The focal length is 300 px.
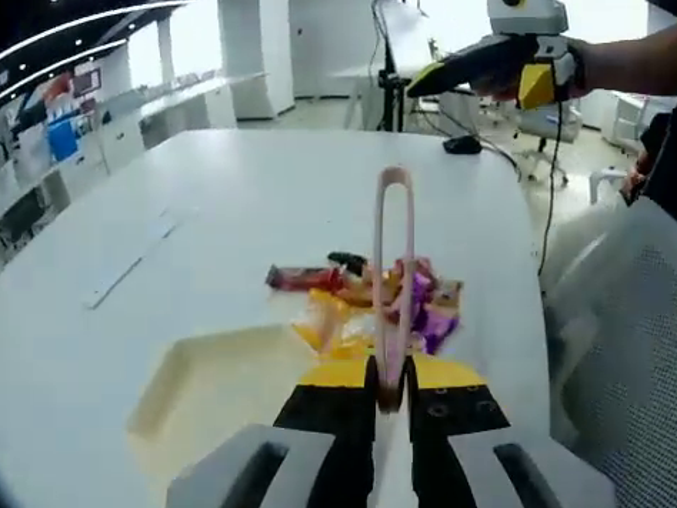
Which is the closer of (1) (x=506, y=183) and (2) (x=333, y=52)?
(1) (x=506, y=183)

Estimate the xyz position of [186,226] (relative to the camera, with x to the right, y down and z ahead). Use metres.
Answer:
(-0.275, -0.043, 0.493)

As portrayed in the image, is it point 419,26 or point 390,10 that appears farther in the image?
point 419,26

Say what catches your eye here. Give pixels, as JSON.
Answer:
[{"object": "table", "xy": [90, 351]}]

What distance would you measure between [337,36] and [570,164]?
3.815 meters

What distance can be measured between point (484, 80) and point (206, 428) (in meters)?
0.414

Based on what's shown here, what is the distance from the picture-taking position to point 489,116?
3374 millimetres

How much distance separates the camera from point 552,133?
178.9cm

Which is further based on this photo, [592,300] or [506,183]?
[506,183]

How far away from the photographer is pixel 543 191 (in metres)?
1.906

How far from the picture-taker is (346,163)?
62.5cm

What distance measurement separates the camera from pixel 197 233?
47.3 centimetres

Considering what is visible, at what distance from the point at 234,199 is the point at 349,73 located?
2.076 meters

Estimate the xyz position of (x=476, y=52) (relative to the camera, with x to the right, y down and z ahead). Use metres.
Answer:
(0.122, -0.187, 0.213)

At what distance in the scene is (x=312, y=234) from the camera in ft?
1.435

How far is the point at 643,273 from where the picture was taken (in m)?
0.164

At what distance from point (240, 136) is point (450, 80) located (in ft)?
2.629

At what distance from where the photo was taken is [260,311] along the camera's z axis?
1.097ft
